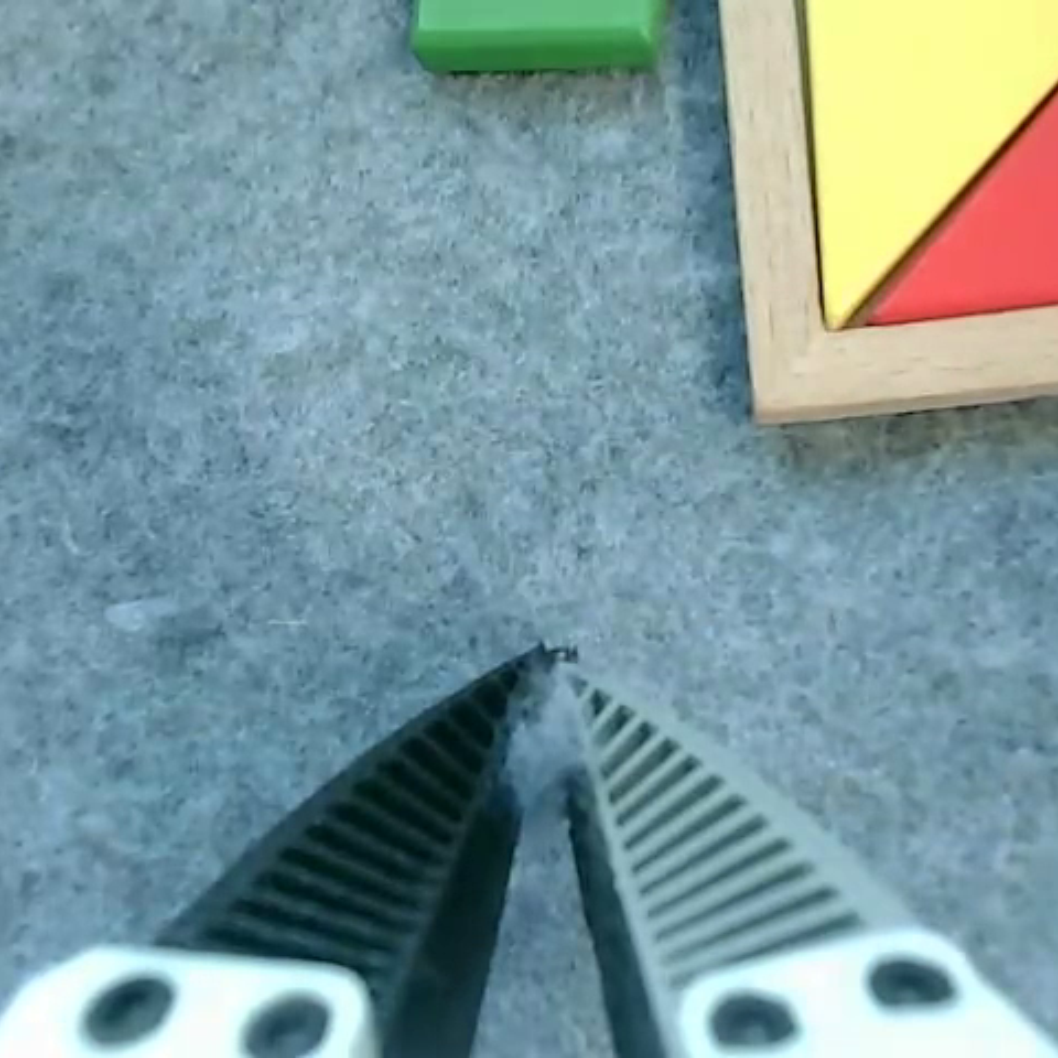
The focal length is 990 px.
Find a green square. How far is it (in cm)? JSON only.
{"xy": [457, 34], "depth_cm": 14.1}
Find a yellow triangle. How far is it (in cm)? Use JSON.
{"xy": [922, 82], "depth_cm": 12.7}
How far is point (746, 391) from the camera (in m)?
0.137
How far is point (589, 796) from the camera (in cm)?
10.3
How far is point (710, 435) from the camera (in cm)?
13.7
